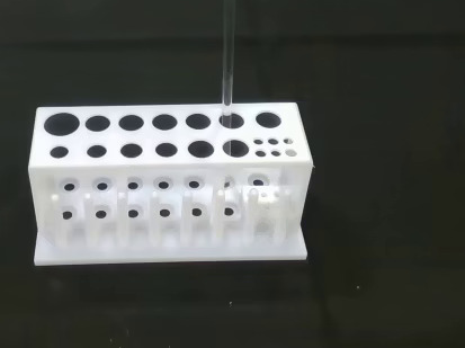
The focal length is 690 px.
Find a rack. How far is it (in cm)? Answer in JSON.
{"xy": [167, 175], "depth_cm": 56.0}
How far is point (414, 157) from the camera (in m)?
0.67
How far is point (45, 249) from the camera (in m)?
0.59
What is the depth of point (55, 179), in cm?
55.6
